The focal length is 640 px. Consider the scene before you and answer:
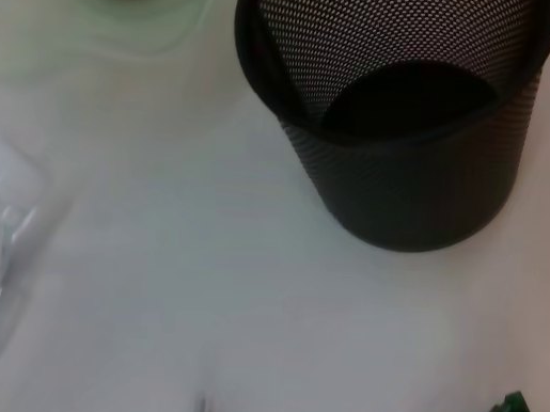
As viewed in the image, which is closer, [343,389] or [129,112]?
[343,389]

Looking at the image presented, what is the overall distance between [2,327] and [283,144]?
14.3 cm

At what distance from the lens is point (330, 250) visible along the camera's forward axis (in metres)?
0.255

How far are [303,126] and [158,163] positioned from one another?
13.4 centimetres

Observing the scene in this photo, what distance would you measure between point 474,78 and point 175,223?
13.6 centimetres

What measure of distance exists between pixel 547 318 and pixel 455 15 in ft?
0.366

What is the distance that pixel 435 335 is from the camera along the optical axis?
0.230 meters

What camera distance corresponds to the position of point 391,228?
226 millimetres

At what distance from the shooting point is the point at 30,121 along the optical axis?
316mm

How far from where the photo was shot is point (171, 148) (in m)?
0.291

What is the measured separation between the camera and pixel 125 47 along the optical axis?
1.030 feet

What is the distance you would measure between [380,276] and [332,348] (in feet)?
0.107

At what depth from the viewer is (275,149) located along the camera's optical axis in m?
0.277

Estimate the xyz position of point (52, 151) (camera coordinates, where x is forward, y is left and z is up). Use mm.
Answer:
(307, 104, 26)

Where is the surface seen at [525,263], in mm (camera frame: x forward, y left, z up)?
(231, -90, -21)

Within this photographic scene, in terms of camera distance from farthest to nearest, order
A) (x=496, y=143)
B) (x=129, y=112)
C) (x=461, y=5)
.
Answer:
(x=129, y=112)
(x=461, y=5)
(x=496, y=143)

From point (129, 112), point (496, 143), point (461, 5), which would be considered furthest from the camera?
point (129, 112)

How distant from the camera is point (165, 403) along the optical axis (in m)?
0.248

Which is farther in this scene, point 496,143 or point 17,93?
point 17,93

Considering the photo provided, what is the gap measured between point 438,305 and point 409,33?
104 mm

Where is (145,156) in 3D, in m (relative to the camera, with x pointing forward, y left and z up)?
(0.293, 0.058, 0.022)

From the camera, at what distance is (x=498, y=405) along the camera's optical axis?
0.704 feet
